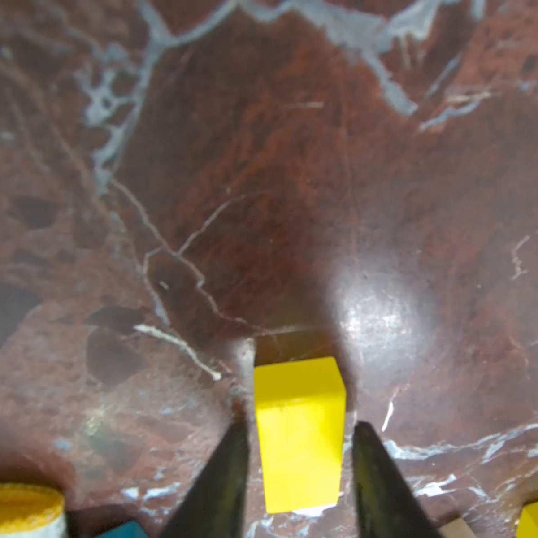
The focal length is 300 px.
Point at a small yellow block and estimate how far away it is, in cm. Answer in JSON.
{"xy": [300, 396], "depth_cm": 7.9}
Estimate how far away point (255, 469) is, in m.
0.11
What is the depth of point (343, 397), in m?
0.08
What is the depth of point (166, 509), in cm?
11.2
